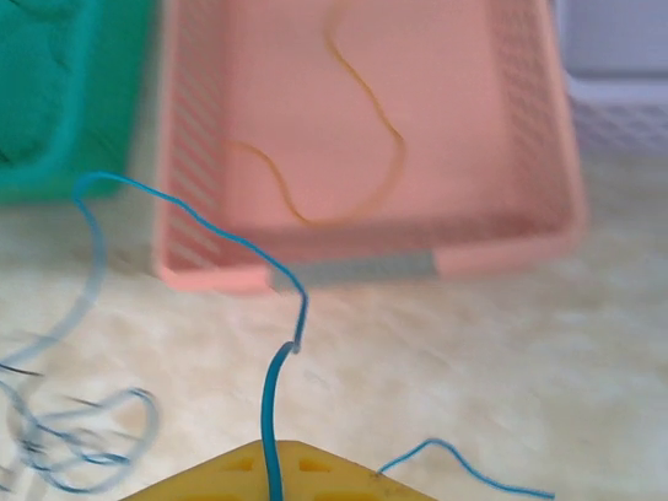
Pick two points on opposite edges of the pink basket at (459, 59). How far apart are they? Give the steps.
Real size ≈ 21.3 cm
Opposite edges: (161, 133), (572, 133)
Apparent size = 572 − 161 = 411 px
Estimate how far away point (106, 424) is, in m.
0.34
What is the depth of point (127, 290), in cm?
36.0
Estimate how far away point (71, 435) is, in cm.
34.4
